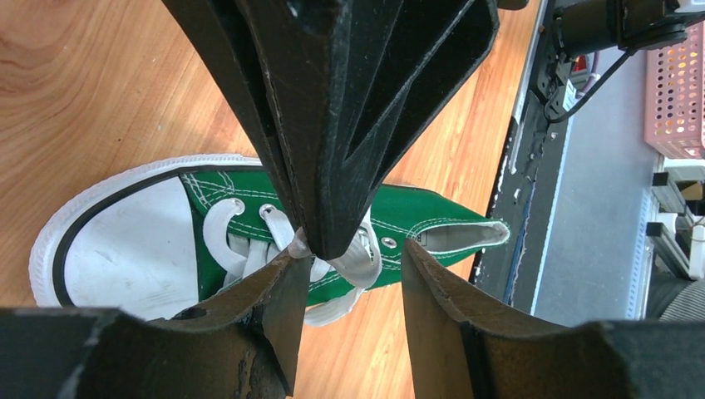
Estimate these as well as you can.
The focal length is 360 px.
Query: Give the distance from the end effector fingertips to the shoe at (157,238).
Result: It's 3.4 in.
